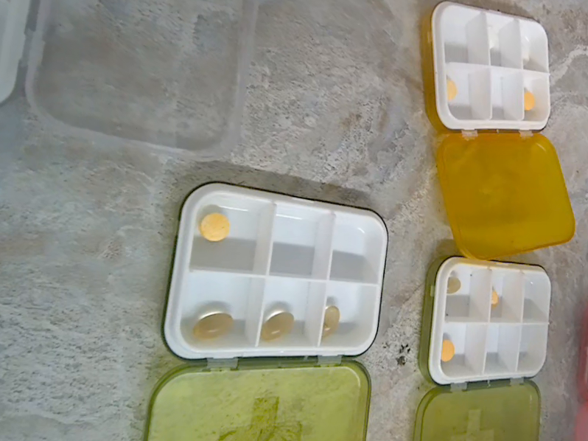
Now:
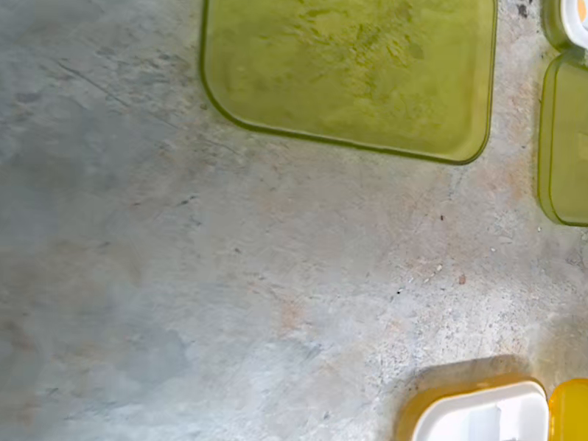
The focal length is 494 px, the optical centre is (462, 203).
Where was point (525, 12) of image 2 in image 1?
[403, 360]
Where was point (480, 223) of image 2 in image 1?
out of view
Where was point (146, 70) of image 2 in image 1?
out of view
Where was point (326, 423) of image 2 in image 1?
out of view
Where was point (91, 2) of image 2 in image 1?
out of view
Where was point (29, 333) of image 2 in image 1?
out of view
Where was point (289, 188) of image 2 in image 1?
out of view
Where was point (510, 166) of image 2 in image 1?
out of view
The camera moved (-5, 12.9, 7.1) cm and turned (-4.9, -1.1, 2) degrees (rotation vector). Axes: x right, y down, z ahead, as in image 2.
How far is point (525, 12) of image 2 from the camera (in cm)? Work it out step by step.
In image 1: (403, 360)
Lens distortion: small, but non-square pixels can throw off triangulation
Depth by eye ≈ 20.0 cm
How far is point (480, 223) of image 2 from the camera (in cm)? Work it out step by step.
In image 1: out of view, so can't triangulate
Depth by eye ≈ 18.7 cm
